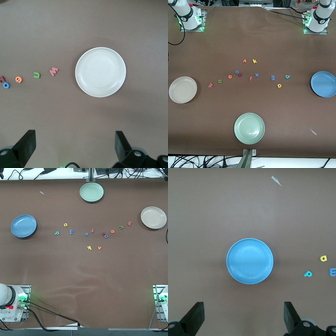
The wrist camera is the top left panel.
<question>how far in front of the tool tip is the beige plate @ (x=100, y=71), along the approach</question>
<answer>394 millimeters</answer>
<question>To have my jaws aim straight at the beige plate @ (x=100, y=71), which way in my camera view: up or down?</question>
<answer>up</answer>
<question>The beige plate @ (x=100, y=71), left or right of the fingertips, and how much?</question>
<answer>74 millimeters to the right</answer>
